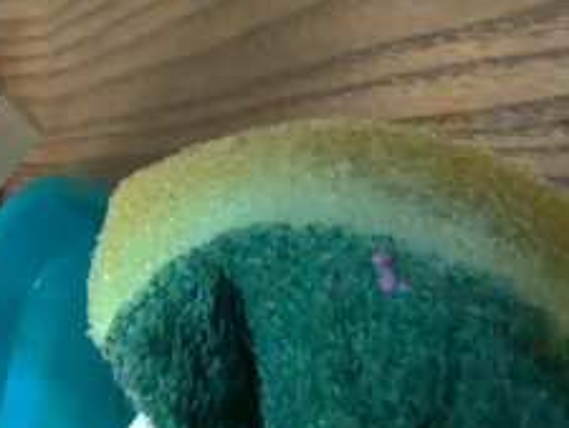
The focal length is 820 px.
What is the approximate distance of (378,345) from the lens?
7.1 centimetres

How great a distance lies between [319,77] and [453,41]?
1.37 inches

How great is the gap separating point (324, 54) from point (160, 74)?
5.8cm

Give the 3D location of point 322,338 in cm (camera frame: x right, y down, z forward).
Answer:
(0.3, 1.1, 7.2)

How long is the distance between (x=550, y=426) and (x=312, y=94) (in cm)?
12.0

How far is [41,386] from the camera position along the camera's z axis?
231 mm

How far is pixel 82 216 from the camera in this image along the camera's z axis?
21.9cm

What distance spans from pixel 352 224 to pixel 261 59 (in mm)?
130

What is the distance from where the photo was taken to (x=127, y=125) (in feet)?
0.750

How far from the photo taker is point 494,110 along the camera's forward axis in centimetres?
15.0

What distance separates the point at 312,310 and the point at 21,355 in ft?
0.619

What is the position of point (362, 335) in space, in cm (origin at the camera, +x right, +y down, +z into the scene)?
(0.7, 1.0, 7.1)

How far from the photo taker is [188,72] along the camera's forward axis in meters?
0.215

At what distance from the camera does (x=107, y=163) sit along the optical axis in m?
0.232

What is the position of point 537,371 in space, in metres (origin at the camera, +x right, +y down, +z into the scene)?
(0.022, 0.014, 0.071)

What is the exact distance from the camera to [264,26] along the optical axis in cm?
19.7

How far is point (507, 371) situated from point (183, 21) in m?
0.168

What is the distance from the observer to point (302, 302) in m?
0.072
